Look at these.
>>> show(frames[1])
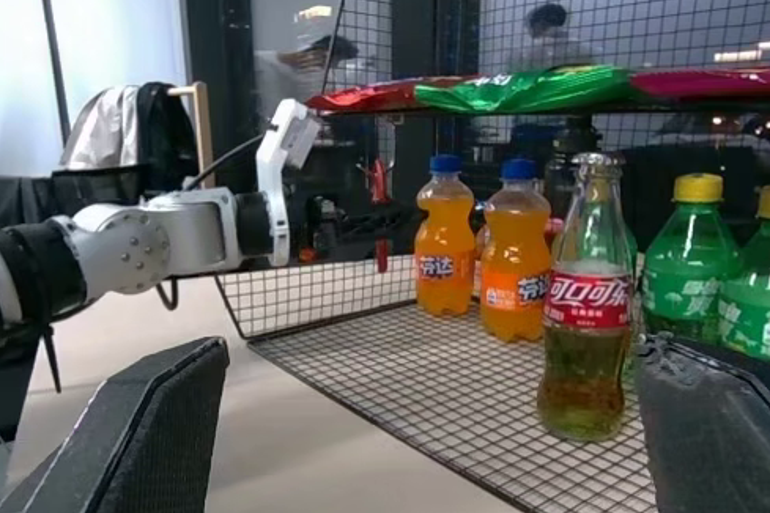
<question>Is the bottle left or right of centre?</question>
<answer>Right</answer>
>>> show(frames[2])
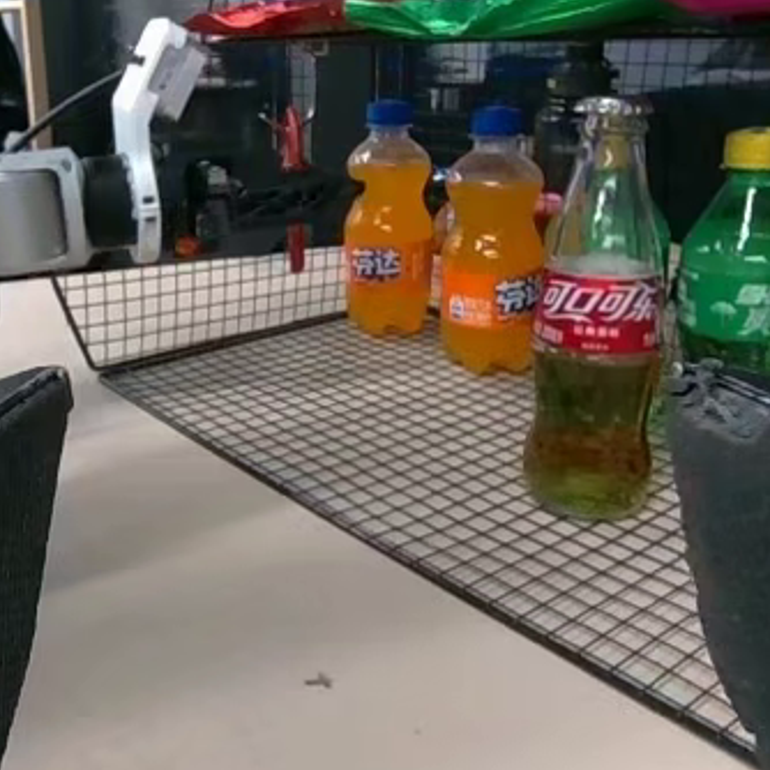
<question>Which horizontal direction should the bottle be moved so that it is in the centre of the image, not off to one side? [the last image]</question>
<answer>Left</answer>
